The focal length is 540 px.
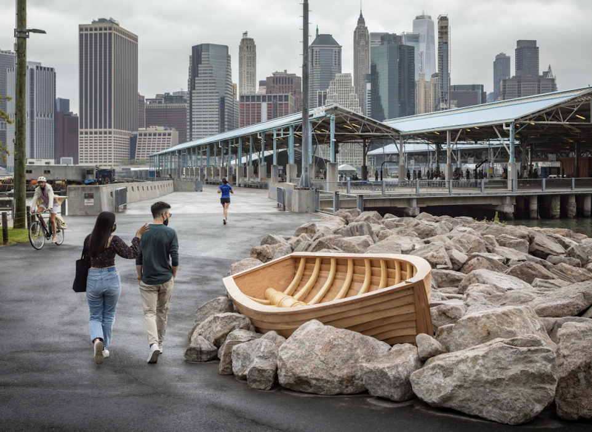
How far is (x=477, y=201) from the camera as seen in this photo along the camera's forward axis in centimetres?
3634

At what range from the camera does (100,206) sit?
23922mm

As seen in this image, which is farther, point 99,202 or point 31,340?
point 99,202

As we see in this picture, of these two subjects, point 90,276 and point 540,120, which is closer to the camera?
point 90,276

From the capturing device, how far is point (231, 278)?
837 centimetres

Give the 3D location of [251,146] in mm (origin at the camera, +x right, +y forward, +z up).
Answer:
(-4911, 59250, 7621)

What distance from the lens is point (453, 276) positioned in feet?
33.9

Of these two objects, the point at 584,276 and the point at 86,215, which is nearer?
the point at 584,276

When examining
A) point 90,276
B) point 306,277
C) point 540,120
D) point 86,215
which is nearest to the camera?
point 90,276

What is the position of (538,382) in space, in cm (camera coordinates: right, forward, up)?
(216, 479, -148)

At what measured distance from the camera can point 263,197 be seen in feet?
127

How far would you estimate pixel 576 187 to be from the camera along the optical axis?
1581 inches

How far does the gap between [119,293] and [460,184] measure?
33.3 meters

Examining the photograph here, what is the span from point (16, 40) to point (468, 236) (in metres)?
15.5

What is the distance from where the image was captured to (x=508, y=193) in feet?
122

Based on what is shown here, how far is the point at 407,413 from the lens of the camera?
5.08 m

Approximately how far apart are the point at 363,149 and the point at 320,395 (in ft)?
173

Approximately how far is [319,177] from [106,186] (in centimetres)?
3770

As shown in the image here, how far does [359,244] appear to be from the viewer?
12844 millimetres

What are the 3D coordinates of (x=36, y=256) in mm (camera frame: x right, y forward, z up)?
(-6381, 13211, -1004)

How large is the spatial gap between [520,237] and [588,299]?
33.1 feet

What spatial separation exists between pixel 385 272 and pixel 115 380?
147 inches

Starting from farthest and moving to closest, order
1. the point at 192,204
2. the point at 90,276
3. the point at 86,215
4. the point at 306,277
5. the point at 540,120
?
1. the point at 540,120
2. the point at 192,204
3. the point at 86,215
4. the point at 306,277
5. the point at 90,276
